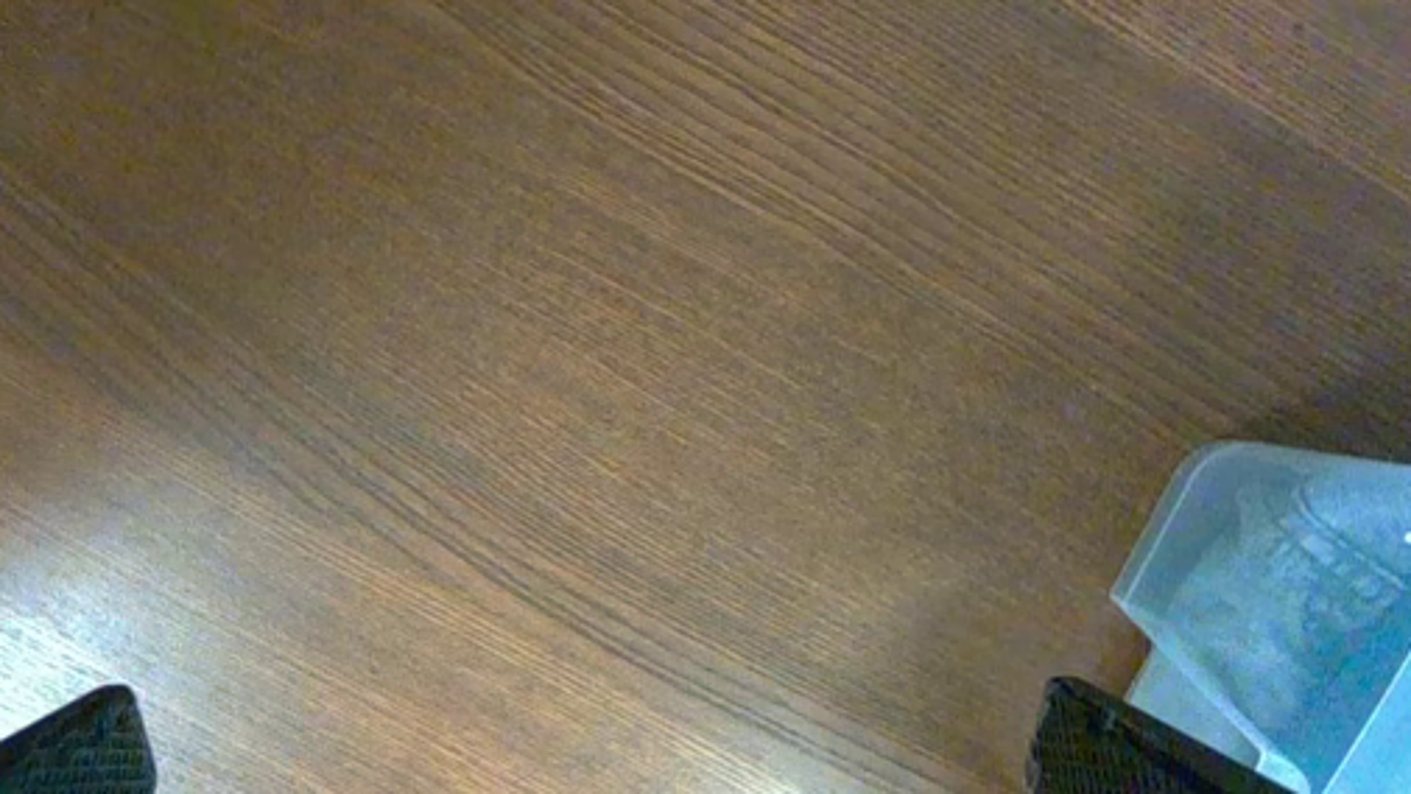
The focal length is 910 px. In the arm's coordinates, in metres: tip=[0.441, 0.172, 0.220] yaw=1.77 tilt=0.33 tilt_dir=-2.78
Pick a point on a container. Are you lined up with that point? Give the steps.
Container: pixel (1306, 602)
Going straight down, the gripper lands at: (633, 422)
Offset right in the picture ≈ 0.186 m
Offset up in the picture ≈ -0.035 m
Picture right, in the arm's axes = (cos(yaw), sin(yaw)) = (cos(1.77), sin(1.77)) = (-0.198, 0.980)
Picture up, in the arm's axes = (-sin(yaw), cos(yaw)) = (-0.980, -0.198)
Move = offset right × picture right + offset up × picture up = 0.186 × (-0.198, 0.980) + (-0.035) × (-0.980, -0.198) = (-0.003, 0.189) m
Target = tip + move = (0.441, 0.172) + (-0.003, 0.189) = (0.438, 0.361) m
Distance to move = √((-0.003)² + 0.189²) = 0.189 m
Lined up (within 0.02 m)? 0.189 ≥ 0.02, so no
